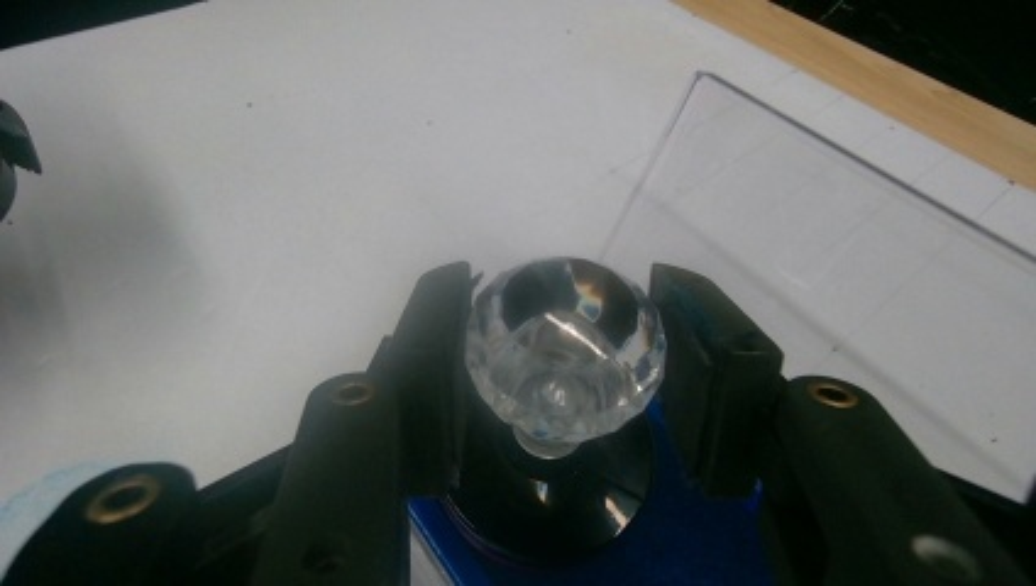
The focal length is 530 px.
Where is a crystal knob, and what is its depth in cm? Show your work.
Location: (565, 338)
Edges: (479, 392), (651, 306)
Apparent size = sqrt((651 - 479)^2 + (392 - 306)^2) = 192 px
True size ≈ 3.2 cm
Distance = focal length * true size / apparent size = 530 * 3.2 / 192 = 8.8 cm
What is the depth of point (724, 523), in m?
0.143
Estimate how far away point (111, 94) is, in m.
0.274
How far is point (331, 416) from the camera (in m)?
0.068
